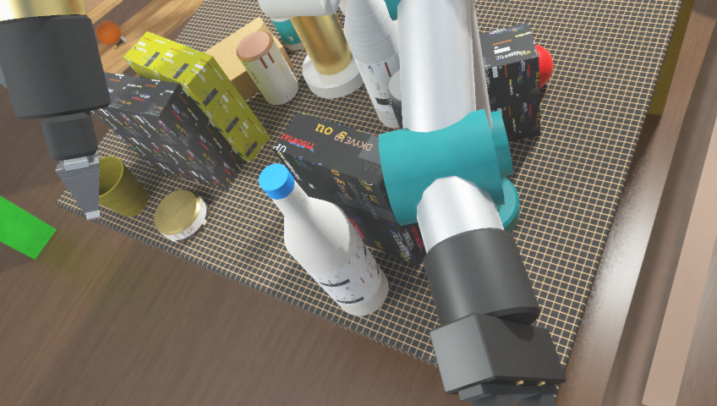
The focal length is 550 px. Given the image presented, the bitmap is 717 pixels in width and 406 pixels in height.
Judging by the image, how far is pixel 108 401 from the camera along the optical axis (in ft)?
5.389

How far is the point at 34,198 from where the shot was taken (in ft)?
7.162

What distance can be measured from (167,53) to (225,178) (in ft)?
0.700

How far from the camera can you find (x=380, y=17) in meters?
0.722

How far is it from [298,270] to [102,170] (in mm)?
403

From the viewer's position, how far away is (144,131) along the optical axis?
837mm

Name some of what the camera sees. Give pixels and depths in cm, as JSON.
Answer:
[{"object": "can", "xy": [181, 215], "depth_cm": 88.7}, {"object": "box", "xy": [513, 79], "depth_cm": 70.4}]

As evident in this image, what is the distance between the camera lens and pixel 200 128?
842mm

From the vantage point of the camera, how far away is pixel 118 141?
1.073 m

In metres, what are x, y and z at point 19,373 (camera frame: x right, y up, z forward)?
(-1.100, -0.552, 1.787)

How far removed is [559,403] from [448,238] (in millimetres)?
1099

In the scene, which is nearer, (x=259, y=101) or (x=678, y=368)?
(x=678, y=368)

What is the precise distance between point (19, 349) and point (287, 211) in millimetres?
1734

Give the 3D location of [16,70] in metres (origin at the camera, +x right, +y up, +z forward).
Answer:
(-0.264, 0.102, 0.426)

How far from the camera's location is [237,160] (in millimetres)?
935

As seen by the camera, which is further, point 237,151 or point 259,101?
point 259,101

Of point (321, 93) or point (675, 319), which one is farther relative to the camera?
point (321, 93)

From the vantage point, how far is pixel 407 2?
42.7 cm
